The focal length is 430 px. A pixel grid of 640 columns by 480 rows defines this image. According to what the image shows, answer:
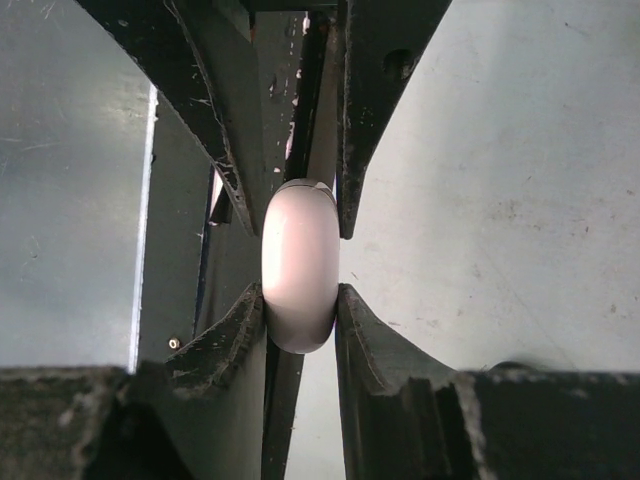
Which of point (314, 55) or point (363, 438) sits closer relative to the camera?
point (363, 438)

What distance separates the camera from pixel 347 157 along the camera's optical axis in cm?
12.4

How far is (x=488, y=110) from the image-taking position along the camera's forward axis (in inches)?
9.48

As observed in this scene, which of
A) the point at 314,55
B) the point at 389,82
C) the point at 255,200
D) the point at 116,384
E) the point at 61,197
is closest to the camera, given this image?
the point at 116,384

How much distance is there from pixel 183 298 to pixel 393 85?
0.914 ft

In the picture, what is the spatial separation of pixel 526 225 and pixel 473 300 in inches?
2.05

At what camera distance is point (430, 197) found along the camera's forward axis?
0.850 ft

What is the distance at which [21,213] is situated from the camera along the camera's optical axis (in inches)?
16.18

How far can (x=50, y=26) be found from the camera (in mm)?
363

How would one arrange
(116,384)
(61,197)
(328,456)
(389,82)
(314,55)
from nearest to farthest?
(116,384) → (389,82) → (314,55) → (328,456) → (61,197)

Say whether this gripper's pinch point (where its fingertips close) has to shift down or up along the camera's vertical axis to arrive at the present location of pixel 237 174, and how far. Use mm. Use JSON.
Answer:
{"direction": "up", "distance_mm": 38}

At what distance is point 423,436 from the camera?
0.154 ft

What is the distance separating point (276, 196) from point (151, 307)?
10.53 inches

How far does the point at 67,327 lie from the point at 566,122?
1.433 feet

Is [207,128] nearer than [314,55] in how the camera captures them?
Yes

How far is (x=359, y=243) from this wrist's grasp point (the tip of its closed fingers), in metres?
0.136

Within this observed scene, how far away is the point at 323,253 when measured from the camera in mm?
120

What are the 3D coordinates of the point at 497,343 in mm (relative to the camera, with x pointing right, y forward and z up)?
(103, 254, -60)

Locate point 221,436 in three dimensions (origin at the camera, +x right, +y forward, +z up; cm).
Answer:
(-1.4, 6.2, -2.9)

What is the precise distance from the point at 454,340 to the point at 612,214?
108 millimetres

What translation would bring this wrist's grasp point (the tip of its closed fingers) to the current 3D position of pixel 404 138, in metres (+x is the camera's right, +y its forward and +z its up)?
(0.057, 0.111, 0.079)

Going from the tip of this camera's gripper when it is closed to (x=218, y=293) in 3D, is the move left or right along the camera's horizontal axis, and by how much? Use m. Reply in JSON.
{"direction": "left", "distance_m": 0.071}

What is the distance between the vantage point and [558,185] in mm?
232

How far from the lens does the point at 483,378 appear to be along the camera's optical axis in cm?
3.4

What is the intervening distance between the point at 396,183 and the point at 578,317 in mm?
124

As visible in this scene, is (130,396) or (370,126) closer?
(130,396)

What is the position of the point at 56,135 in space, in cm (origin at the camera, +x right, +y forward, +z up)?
(-23.8, 37.7, 9.4)
